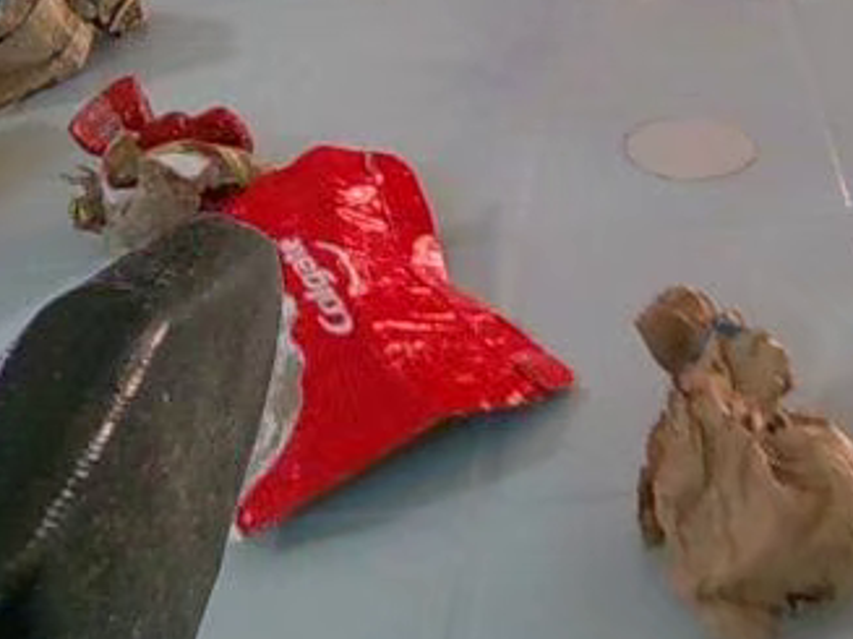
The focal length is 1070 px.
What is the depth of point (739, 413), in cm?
21.8
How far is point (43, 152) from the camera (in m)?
0.41
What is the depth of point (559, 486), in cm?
25.5
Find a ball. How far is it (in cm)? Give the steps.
Position in the image: (760, 473)
Opposite edges: (694, 609), (792, 371)
Apparent size = sqrt((792 - 694)^2 + (609 - 371)^2) = 257 px
True size ≈ 5.5 cm
Distance = focal length * true size / apparent size = 1070 * 5.5 / 257 = 22.9 cm
